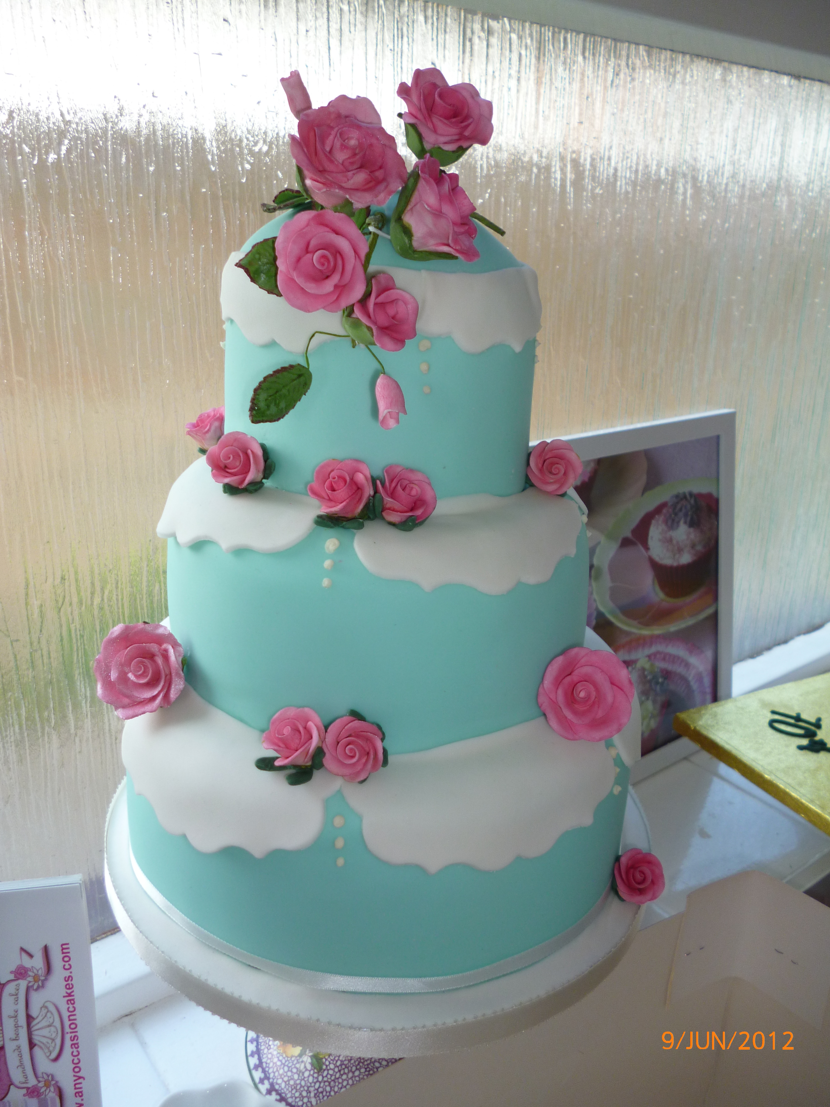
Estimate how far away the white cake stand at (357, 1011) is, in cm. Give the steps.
Edge pixels: (107, 831), (627, 949)
Real span ~ 31.2 cm
Apparent span = sqrt((627 - 107)**2 + (949 - 831)**2) = 533 px
Focal length ~ 900 px
Distance from the camera = focal length * real span / apparent span = 900 * 31.2 / 533 = 52.7 cm
